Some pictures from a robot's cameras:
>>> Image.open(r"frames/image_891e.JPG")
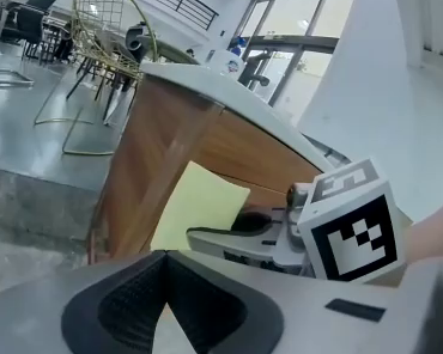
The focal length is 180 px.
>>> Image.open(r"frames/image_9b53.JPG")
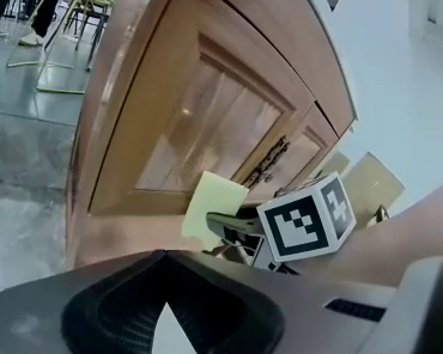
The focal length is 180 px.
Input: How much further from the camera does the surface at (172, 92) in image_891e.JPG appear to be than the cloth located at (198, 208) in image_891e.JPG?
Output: 4.4 centimetres.
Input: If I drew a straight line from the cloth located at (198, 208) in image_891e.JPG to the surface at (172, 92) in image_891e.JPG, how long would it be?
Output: 17.1 centimetres.
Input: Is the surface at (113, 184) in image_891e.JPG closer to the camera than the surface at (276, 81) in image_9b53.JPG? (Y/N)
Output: N.
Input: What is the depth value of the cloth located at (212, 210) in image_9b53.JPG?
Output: 30.1 centimetres.
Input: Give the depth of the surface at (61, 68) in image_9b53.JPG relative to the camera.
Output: 62.2 centimetres.
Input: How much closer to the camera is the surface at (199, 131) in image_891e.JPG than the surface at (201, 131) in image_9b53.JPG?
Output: 3.2 centimetres.
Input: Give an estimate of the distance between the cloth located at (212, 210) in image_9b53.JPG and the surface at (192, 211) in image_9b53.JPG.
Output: 3.8 centimetres.
